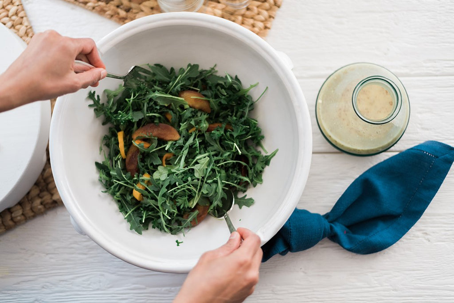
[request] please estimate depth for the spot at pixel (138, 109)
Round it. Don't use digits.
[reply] Sixty-eight centimetres
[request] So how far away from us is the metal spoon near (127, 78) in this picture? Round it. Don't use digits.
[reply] Sixty-seven centimetres
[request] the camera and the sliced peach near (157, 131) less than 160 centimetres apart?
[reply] Yes
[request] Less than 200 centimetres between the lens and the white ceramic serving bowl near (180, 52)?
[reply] Yes
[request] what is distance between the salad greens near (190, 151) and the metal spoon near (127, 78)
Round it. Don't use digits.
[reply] Twelve centimetres
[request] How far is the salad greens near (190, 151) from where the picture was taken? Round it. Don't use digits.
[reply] Sixty-eight centimetres
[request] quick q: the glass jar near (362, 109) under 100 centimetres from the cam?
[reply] Yes
